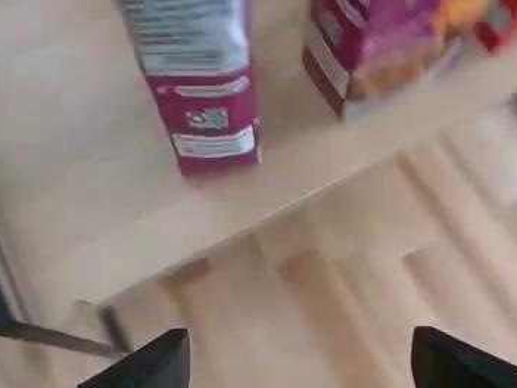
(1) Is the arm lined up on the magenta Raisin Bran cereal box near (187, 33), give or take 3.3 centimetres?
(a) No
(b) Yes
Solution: a
